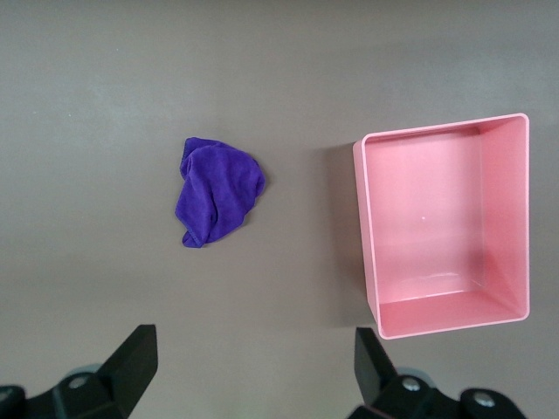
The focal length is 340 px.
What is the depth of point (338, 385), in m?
0.656
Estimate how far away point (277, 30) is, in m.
0.542
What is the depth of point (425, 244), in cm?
60.7
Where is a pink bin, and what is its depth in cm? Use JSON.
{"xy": [443, 188], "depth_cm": 59.0}
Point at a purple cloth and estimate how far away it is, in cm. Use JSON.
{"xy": [224, 178], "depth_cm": 54.7}
